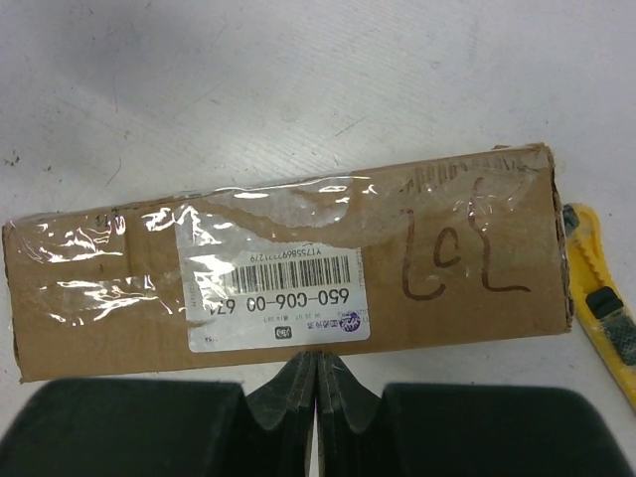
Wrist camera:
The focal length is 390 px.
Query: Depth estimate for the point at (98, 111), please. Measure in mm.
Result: 236 mm
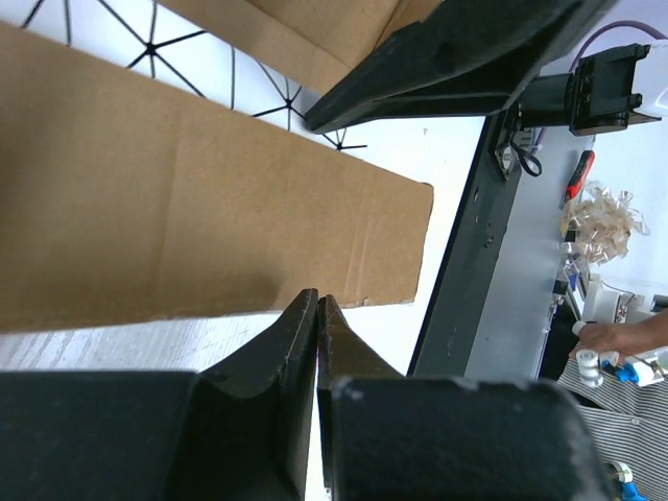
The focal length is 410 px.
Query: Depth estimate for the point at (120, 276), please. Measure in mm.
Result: 118 mm
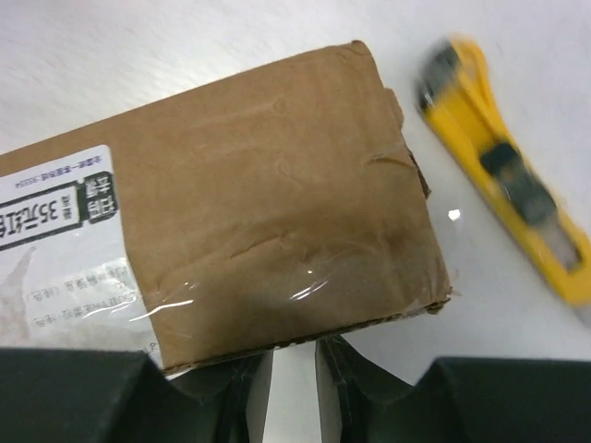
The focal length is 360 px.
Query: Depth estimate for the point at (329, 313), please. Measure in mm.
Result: 86 mm
